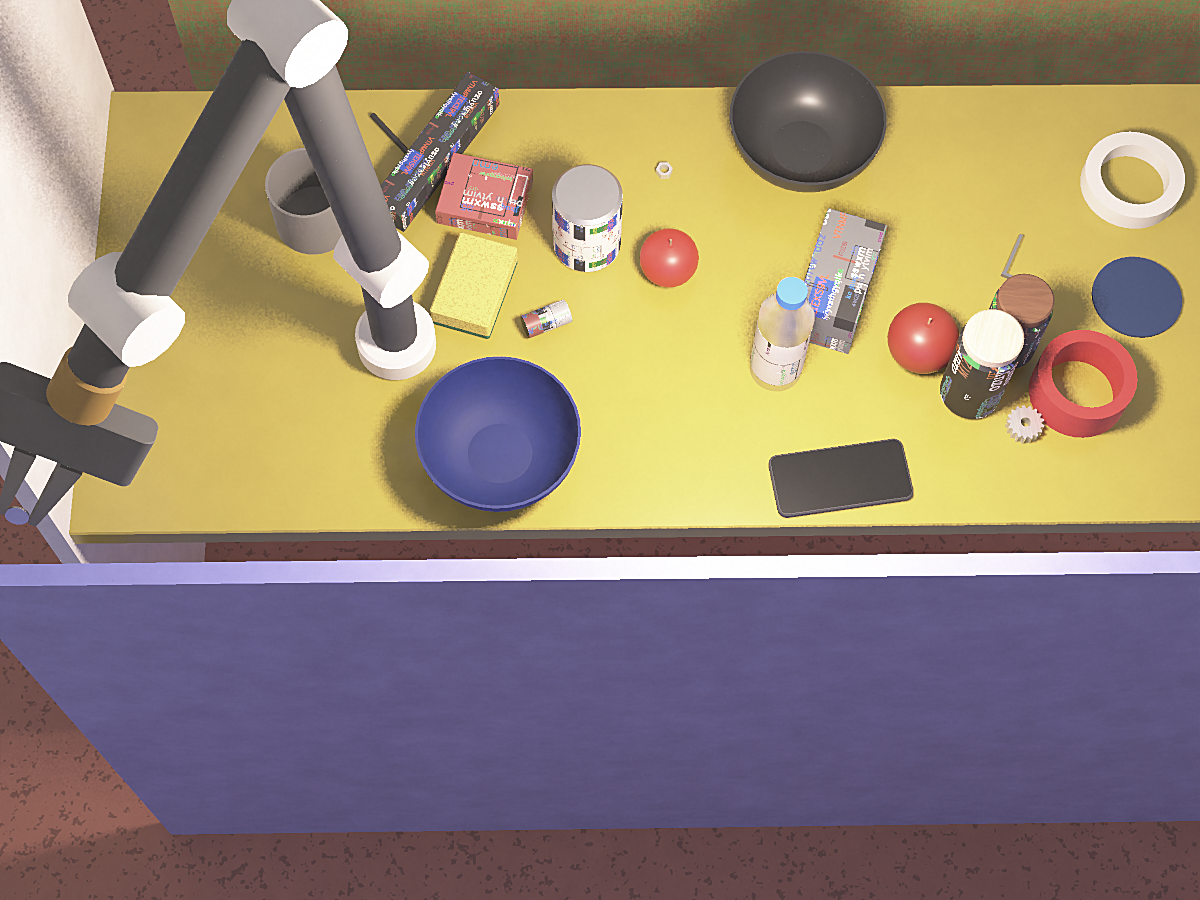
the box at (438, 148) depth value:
2.18 m
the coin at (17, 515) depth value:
1.76 m
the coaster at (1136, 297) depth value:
2.15 m
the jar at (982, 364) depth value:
1.98 m
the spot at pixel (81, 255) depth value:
2.10 m
